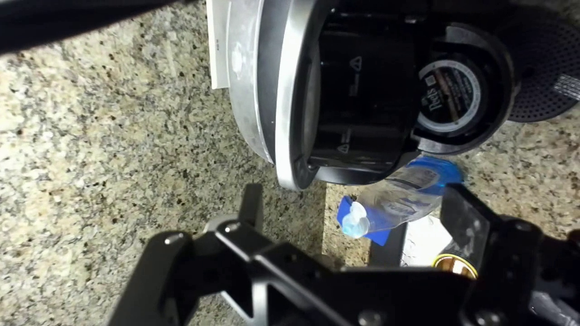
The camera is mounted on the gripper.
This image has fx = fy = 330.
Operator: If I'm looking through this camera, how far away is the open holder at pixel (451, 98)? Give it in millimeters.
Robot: Approx. 237 millimeters.
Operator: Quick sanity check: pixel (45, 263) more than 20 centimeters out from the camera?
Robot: Yep.
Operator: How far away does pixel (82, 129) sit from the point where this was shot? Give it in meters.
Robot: Approx. 0.365 meters.
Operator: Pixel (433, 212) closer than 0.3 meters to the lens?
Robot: Nope.
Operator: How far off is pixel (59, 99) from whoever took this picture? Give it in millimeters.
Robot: Approx. 342 millimeters.
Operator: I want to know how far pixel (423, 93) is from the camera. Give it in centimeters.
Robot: Approx. 24.9 centimeters.
